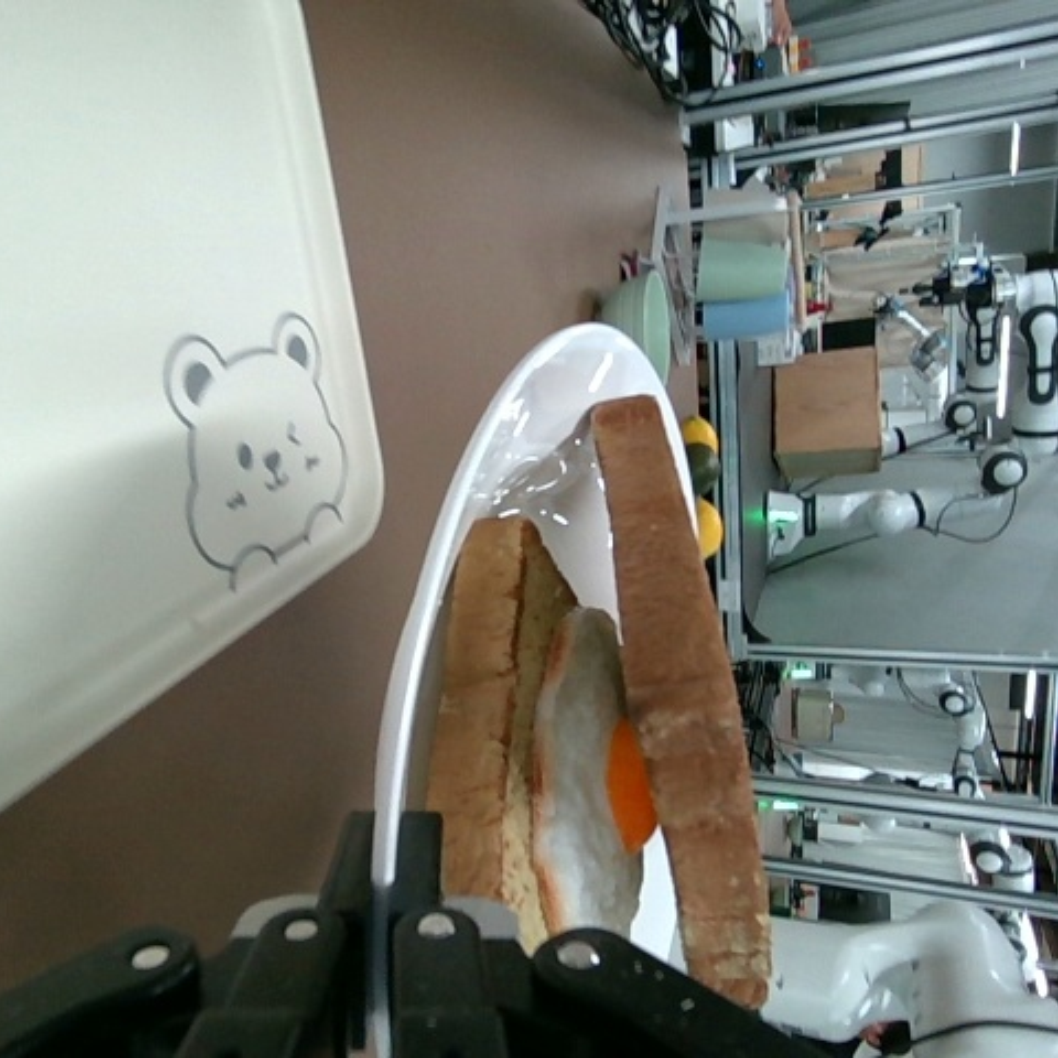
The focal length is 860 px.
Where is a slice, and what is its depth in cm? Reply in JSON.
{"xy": [684, 706], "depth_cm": 16.7}
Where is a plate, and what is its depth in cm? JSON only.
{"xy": [527, 463], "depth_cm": 21.8}
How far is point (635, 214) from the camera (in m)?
1.026
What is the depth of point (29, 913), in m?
0.257
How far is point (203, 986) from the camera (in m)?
0.111
